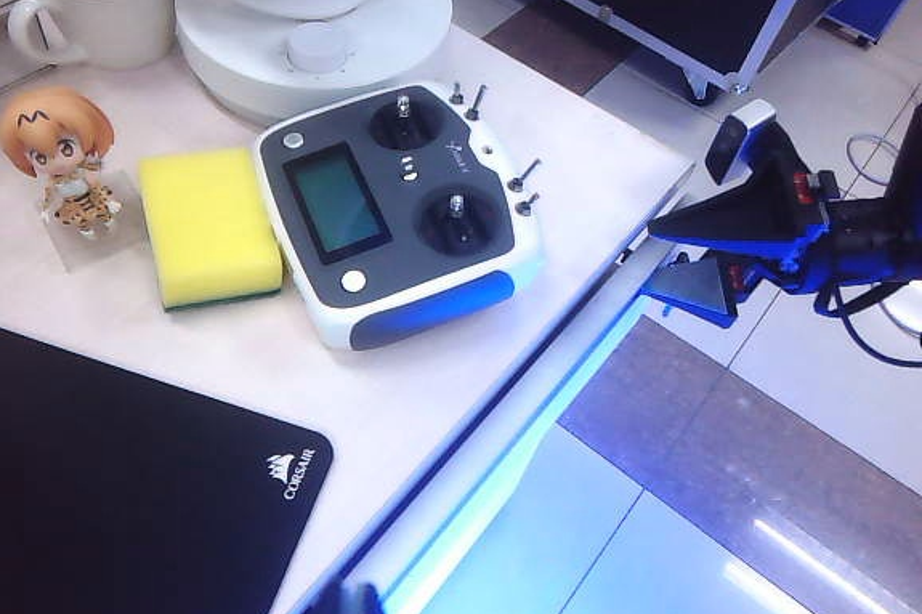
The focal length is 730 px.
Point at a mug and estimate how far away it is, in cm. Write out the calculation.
Location: (117, 29)
Opposite edges: (8, 34), (174, 12)
Size in the image = √((174 - 8)² + (34 - 12)²) = 167 px
True size ≈ 11.2 cm
Distance from the camera = focal length × true size / size in the image = 730 × 11.2 / 167 = 49.0 cm
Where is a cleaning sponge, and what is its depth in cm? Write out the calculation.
Location: (214, 246)
Opposite edges: (151, 236), (266, 213)
Size in the image = √((266 - 151)² + (236 - 213)²) = 117 px
True size ≈ 6.8 cm
Distance from the camera = focal length × true size / size in the image = 730 × 6.8 / 117 = 42.4 cm
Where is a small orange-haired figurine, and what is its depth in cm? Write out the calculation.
Location: (53, 133)
Opposite edges: (30, 92), (109, 226)
Size in the image = √((109 - 30)² + (226 - 92)²) = 156 px
True size ≈ 8.9 cm
Distance from the camera = focal length × true size / size in the image = 730 × 8.9 / 156 = 41.6 cm
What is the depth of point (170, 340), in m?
0.432
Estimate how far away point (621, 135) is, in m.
0.565
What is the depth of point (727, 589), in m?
1.139
